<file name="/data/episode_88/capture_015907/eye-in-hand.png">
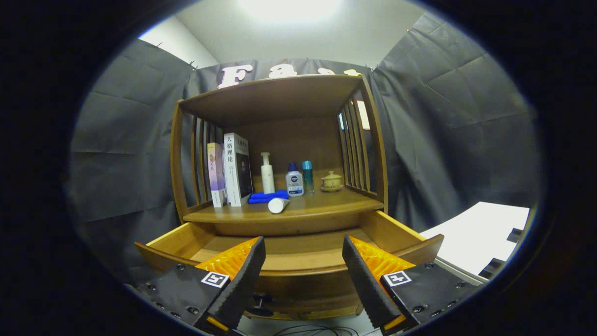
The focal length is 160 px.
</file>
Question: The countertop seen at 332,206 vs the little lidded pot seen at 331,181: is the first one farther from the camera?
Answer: No.

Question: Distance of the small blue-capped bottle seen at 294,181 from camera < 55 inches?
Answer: Yes.

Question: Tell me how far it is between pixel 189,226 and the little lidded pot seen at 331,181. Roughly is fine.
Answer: 20 inches.

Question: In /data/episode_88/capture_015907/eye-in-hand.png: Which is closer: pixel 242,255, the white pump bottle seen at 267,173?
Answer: Pixel 242,255.

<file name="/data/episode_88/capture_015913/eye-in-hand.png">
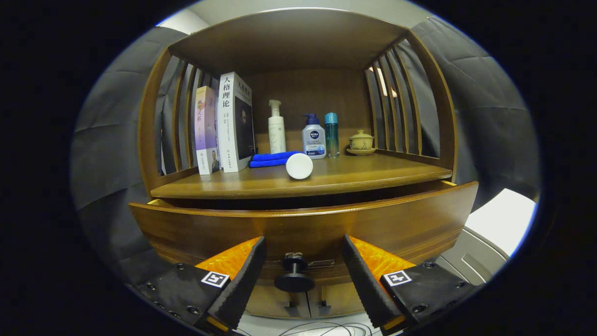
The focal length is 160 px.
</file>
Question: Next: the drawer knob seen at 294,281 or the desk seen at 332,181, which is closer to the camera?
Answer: The drawer knob.

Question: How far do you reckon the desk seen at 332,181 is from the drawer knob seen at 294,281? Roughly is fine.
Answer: 5 inches.

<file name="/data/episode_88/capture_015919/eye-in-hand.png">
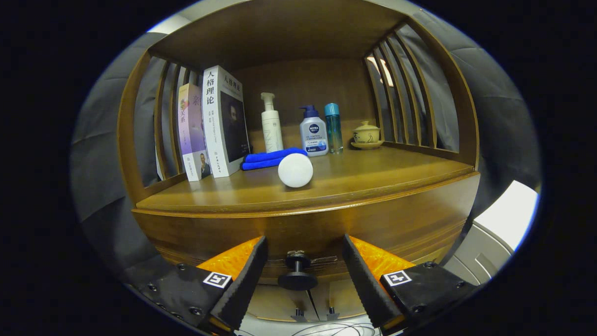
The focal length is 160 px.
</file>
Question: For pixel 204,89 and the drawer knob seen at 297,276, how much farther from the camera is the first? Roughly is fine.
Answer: 6 inches.

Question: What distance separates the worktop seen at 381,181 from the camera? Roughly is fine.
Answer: 6 inches.

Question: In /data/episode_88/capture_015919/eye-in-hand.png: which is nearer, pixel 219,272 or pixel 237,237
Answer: Pixel 219,272.

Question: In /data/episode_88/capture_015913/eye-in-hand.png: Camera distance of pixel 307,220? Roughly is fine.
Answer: 5 inches.

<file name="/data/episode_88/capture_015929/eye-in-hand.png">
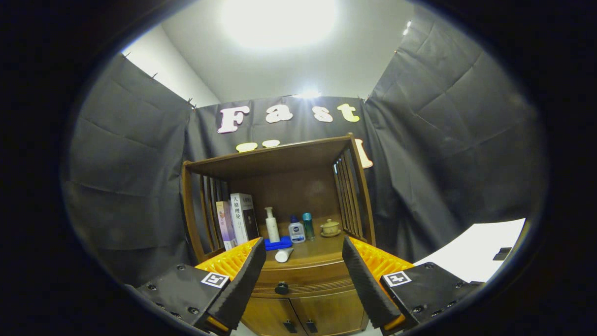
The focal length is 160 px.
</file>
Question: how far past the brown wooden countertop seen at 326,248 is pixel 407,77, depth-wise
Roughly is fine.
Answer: 15 inches.

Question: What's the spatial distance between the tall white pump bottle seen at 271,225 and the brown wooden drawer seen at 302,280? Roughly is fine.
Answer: 13 inches.

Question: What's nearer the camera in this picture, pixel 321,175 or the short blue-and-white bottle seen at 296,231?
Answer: The short blue-and-white bottle seen at 296,231.

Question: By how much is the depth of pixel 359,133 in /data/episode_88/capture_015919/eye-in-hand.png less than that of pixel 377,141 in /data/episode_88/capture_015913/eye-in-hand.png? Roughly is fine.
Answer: 4 inches.

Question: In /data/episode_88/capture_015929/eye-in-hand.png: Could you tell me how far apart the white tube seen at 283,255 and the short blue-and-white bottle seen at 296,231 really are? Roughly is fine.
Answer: 8 inches.

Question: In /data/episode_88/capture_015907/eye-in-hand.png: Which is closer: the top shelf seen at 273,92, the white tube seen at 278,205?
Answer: The white tube.

